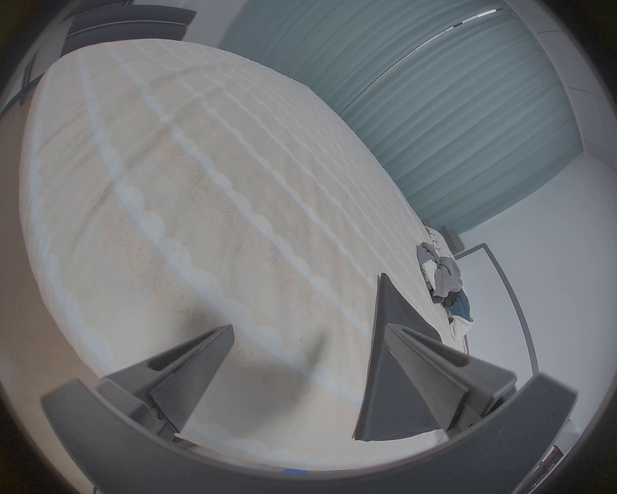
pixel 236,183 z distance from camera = 15.3 cm.
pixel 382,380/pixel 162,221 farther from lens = Pixel 382,380.
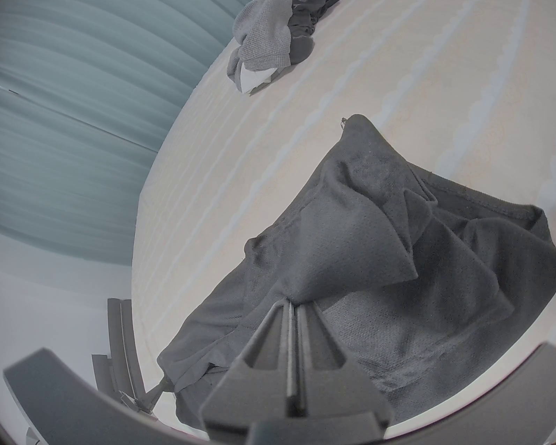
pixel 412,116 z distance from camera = 11.7 cm.
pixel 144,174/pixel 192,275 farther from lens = Pixel 144,174.
